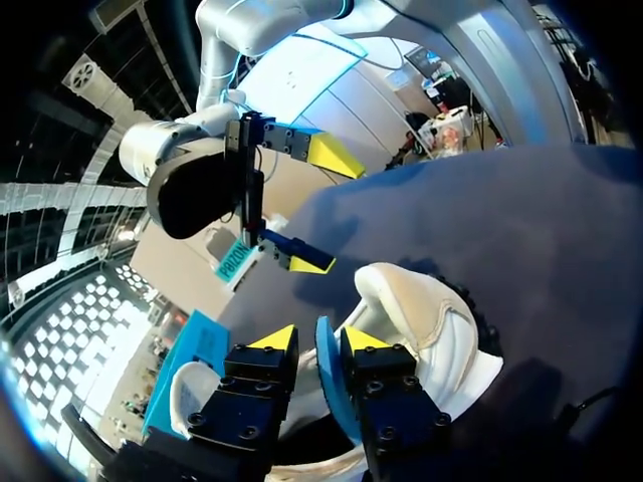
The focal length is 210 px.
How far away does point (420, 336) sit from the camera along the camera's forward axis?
7.5cm

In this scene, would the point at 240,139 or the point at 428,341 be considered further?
the point at 240,139

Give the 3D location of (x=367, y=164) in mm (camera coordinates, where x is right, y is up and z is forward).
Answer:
(545, 949, 2294)

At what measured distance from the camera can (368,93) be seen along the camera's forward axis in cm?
201.8

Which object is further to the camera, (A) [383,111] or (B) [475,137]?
(A) [383,111]

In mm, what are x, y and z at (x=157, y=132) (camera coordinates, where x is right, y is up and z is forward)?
(-199, 139, 174)

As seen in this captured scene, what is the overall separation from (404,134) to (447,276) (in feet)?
9.048

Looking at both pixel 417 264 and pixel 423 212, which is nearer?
pixel 417 264

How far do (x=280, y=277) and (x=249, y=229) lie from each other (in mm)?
384

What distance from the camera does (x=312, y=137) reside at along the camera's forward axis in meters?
0.124

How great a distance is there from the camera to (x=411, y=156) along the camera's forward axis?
2240 millimetres

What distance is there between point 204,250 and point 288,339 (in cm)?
241.1

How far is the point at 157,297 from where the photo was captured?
317.5cm

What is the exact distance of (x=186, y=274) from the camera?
2.123 metres

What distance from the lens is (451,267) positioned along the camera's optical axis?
0.621ft

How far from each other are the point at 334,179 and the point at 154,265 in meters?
2.347

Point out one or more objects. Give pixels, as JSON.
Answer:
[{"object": "insole", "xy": [329, 386]}]

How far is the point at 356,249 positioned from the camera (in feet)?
1.196
